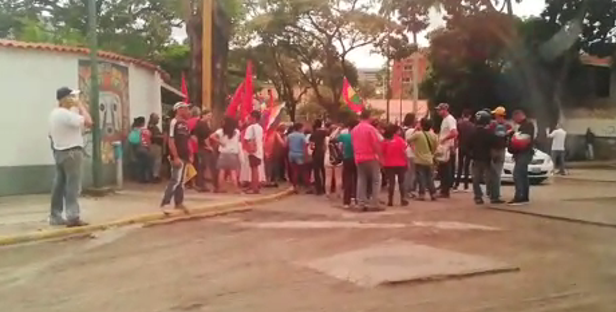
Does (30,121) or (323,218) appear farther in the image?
(30,121)

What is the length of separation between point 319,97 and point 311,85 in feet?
2.95

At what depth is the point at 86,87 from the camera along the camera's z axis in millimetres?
15562

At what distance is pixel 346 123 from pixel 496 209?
3637mm

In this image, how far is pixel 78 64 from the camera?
15376 mm

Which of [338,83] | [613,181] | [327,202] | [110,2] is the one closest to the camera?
[327,202]

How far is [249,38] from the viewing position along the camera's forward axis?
148 feet

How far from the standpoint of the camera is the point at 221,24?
68.8ft

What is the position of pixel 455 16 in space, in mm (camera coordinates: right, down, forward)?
(3795, -3573, 20700)

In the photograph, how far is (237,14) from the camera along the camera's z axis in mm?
30698

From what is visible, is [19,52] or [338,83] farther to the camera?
[338,83]

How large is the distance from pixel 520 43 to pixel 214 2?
7.00m

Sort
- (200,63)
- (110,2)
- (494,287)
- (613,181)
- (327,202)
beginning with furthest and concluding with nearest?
(110,2)
(200,63)
(613,181)
(327,202)
(494,287)

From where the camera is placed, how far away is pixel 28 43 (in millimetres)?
14508

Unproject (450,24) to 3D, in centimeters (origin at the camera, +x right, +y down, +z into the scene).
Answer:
(378, -348, 2137)

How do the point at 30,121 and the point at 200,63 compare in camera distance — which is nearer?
the point at 30,121

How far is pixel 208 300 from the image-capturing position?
649 cm

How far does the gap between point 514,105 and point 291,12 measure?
98.7 feet

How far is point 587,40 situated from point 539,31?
313 centimetres

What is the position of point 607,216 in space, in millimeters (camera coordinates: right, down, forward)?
(4257, 858, 11410)

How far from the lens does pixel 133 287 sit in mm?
7071

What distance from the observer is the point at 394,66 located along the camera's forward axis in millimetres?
35819

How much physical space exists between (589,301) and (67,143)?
6.66 meters
